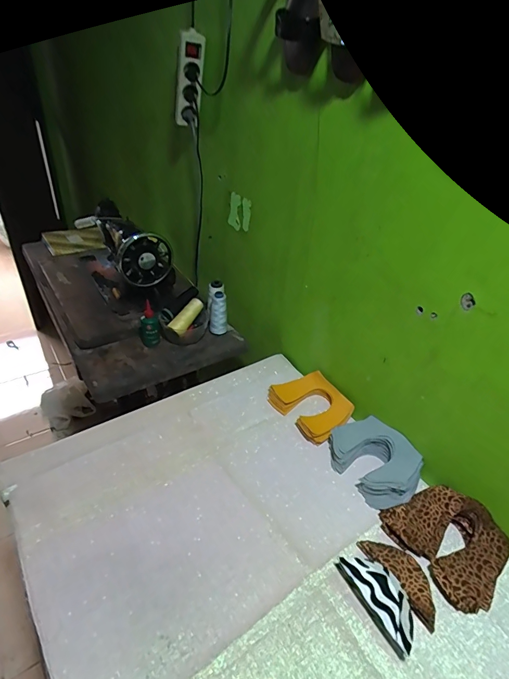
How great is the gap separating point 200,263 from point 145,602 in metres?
0.834

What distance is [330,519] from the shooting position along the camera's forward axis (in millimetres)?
621

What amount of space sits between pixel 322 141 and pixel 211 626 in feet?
2.390

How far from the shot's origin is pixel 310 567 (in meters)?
0.559

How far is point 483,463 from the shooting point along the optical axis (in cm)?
59.1

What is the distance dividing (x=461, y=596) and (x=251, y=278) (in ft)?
2.405

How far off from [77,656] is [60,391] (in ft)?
4.258

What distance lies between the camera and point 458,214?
51.1 cm

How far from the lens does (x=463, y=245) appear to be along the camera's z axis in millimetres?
511

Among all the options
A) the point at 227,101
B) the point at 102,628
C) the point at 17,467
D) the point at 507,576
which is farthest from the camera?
the point at 227,101

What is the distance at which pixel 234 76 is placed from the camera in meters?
0.727

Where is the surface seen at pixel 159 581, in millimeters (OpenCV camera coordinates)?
(-131, 333, 535)

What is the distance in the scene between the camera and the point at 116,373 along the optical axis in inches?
34.14

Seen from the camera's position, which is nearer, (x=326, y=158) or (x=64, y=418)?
(x=326, y=158)

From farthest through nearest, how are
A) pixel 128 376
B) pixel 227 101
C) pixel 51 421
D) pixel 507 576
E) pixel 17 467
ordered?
pixel 51 421, pixel 128 376, pixel 227 101, pixel 17 467, pixel 507 576

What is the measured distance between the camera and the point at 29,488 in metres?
0.623

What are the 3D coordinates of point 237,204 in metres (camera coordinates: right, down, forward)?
(-0.040, -0.315, 0.910)

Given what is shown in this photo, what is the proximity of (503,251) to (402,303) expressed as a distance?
0.168 meters

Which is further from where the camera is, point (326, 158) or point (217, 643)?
point (326, 158)

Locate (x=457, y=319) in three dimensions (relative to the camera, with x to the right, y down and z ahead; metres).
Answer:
(0.284, -0.027, 0.543)

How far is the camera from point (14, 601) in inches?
43.24

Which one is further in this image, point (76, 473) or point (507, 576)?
point (76, 473)

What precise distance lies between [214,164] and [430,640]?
95.0 centimetres
